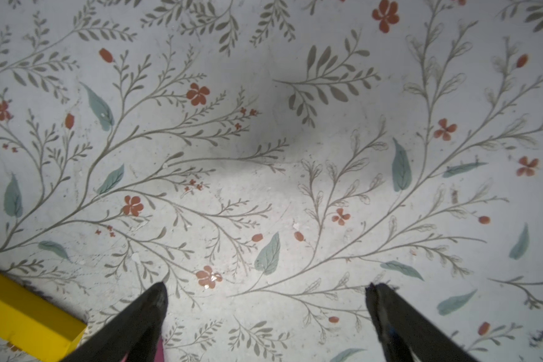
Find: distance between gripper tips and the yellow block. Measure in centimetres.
19.6 cm.

